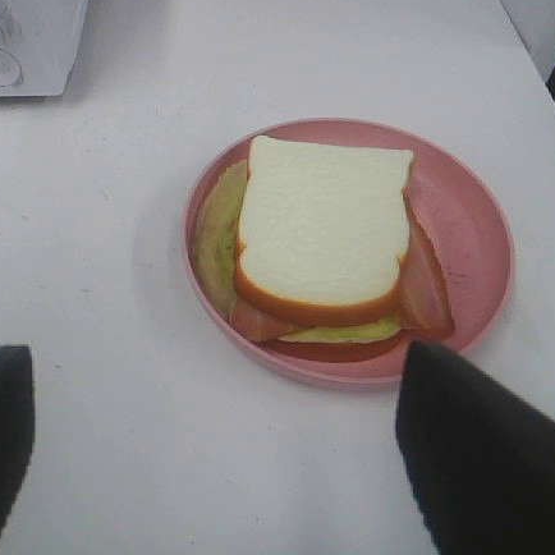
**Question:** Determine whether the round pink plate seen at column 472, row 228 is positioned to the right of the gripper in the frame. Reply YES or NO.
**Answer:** YES

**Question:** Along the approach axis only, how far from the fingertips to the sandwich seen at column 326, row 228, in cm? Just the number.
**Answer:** 25.1

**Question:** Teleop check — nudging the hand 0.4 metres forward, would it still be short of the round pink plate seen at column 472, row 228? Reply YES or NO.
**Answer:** NO

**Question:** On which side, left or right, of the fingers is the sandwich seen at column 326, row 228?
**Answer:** right

